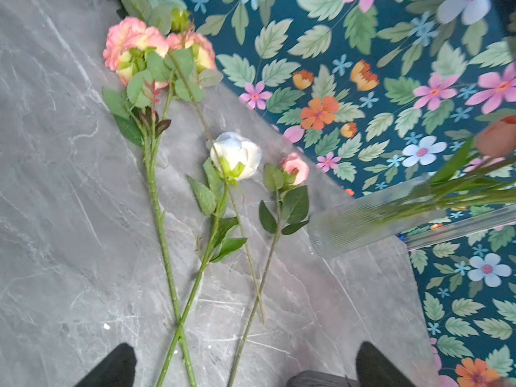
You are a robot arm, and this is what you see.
Where would the vase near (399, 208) land, bottom or top, once the image is given a quarter-turn clockwise?
bottom
One statement says the vase is right of the image centre; another says it is left. Which should be rejected, the second or the first?
the second
Should someone who says the peach bloom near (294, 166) appears right of the gripper in the wrist camera view be corrected?
no
Would packing the peach bloom away shrink the tally of items left of the gripper in the camera's view?
no
